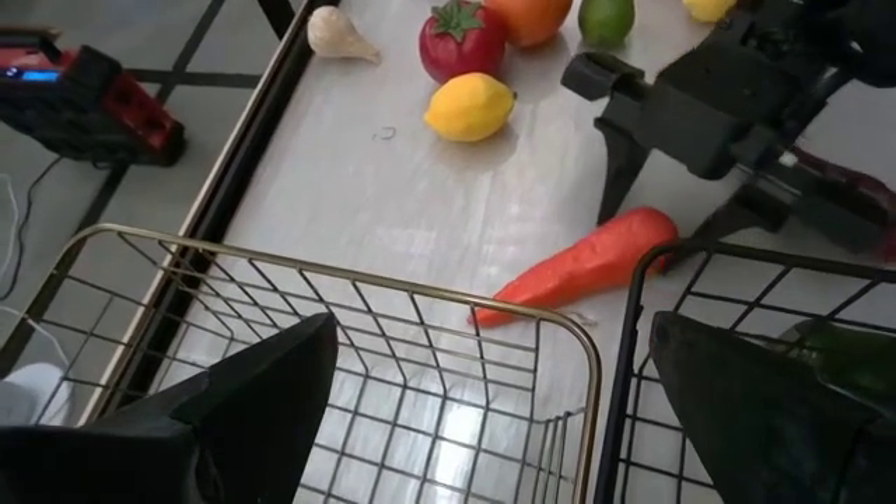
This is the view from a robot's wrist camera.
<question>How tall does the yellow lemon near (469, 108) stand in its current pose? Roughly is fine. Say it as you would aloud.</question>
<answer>Five centimetres.</answer>
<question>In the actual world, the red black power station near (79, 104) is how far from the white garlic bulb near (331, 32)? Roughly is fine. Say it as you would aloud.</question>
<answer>One hundred forty-two centimetres.</answer>
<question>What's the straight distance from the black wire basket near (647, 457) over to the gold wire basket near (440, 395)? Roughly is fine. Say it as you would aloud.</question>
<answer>Thirteen centimetres.</answer>
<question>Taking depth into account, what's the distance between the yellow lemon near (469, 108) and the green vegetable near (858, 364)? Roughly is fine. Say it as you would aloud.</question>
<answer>Twenty-nine centimetres.</answer>
